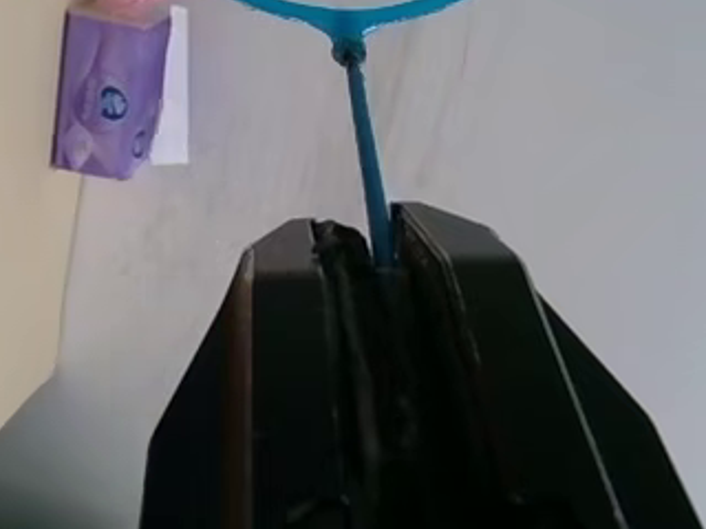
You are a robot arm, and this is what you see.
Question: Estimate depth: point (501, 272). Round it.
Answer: Approximately 7cm.

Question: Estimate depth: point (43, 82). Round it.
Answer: Approximately 57cm.

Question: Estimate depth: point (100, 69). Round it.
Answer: Approximately 62cm.

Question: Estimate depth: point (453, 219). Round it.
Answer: Approximately 8cm.

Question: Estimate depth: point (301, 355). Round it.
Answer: Approximately 7cm.

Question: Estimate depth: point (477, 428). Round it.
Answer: Approximately 6cm.

